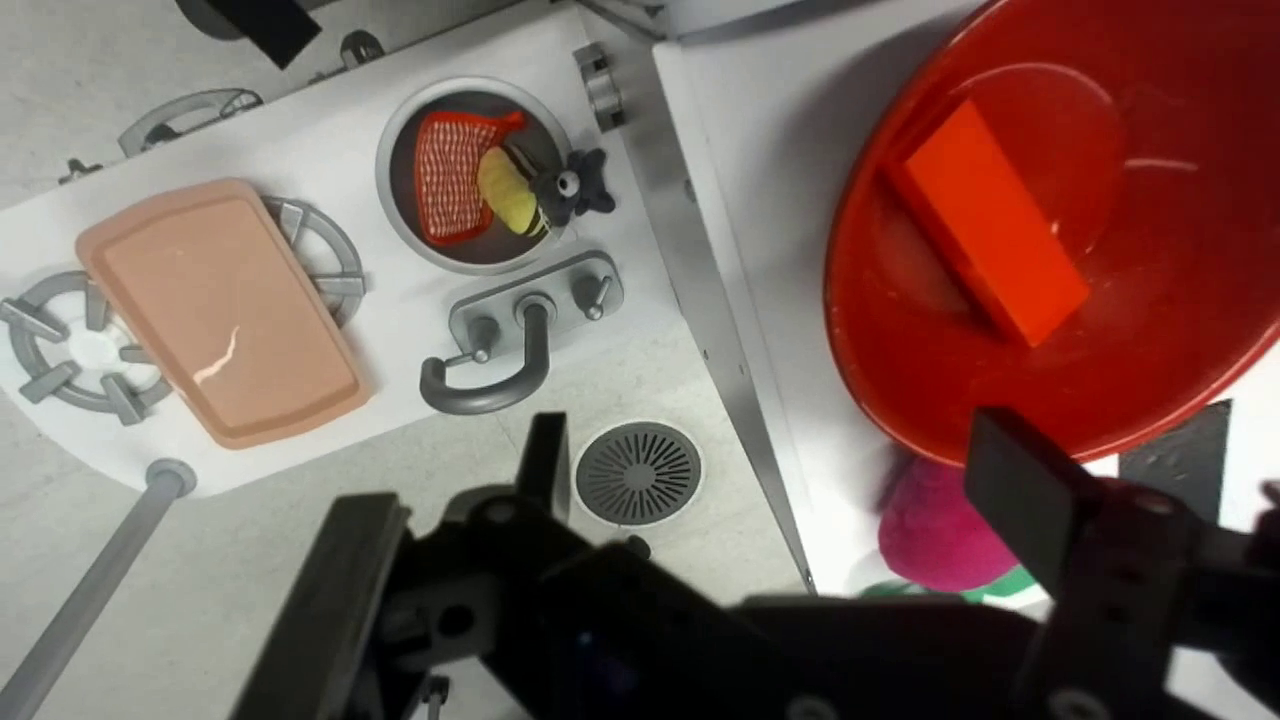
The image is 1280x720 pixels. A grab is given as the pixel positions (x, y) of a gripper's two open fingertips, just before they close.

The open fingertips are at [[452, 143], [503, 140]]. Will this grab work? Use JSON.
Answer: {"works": false, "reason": "misses"}

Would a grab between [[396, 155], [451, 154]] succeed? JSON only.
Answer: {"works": true}

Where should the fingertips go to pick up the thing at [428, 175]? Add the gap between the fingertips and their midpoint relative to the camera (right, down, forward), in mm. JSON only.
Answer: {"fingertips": [[407, 189], [450, 184]], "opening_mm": 35, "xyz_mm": [-170, -141, 597]}

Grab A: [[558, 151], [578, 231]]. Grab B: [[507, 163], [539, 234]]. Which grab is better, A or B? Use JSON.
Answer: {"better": "A", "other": "slips"}

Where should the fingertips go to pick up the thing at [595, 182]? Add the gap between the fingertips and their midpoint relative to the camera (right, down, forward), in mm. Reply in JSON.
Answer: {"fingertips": [[544, 157], [570, 230]], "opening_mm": 64, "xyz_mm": [-67, -137, 608]}

